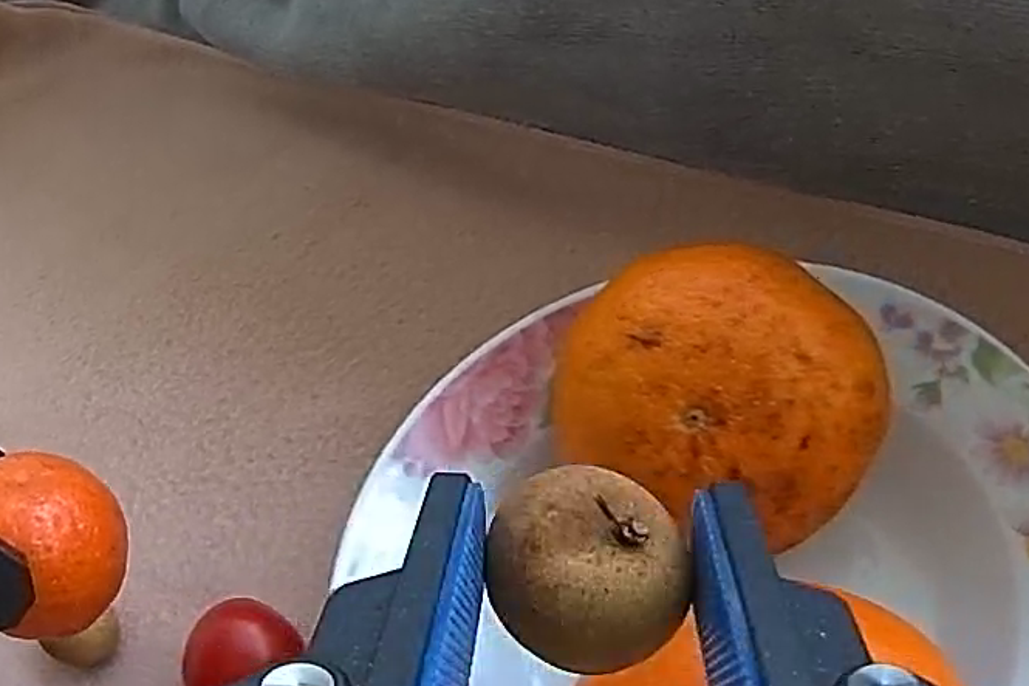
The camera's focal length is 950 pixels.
Q: Which side of the frame should the arm head for if it wants to touch the tomato at (239, 632): left or right?
A: left
Q: Sorting the brown fruit at (582, 556) and the smaller orange at (48, 507) by pixel x in ascending order, which comes first, the brown fruit at (582, 556) or the smaller orange at (48, 507)?
A: the smaller orange
Q: Were the tomato at (239, 632) exchanged with an item placed at the very middle of the picture, in which direction, left or right, would the item be carried?
A: left
